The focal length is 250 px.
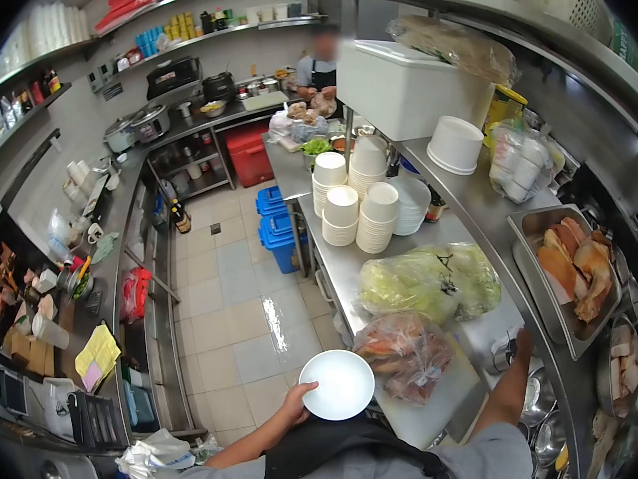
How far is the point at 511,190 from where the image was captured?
1.281 ft

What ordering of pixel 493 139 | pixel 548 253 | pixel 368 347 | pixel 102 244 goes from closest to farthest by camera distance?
1. pixel 548 253
2. pixel 493 139
3. pixel 368 347
4. pixel 102 244

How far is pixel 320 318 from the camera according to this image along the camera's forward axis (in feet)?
5.207

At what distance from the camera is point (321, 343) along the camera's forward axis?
151.9 centimetres

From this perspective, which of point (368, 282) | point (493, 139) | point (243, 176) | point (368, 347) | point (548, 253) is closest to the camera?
point (548, 253)

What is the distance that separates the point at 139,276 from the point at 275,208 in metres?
1.009

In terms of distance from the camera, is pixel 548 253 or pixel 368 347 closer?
pixel 548 253

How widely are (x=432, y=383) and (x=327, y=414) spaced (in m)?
0.342

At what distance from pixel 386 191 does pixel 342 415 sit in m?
0.665

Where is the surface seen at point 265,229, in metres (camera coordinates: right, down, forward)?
(-0.335, -0.065, 1.528)

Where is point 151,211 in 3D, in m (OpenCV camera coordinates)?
(-1.443, -0.251, 1.751)

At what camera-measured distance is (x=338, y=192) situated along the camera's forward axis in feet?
2.699

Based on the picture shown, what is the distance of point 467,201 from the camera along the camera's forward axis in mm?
481

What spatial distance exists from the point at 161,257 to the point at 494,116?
2.218m

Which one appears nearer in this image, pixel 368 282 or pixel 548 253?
pixel 548 253

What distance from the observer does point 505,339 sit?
66.6 cm

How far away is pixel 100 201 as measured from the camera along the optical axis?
1201 millimetres

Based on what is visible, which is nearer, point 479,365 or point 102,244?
point 479,365

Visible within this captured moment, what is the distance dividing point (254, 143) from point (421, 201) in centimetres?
166.4

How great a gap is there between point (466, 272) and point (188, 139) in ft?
7.909

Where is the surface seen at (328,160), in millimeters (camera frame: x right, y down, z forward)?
(35, -283, 852)

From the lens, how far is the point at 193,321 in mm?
1617

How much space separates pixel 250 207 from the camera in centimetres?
223.6
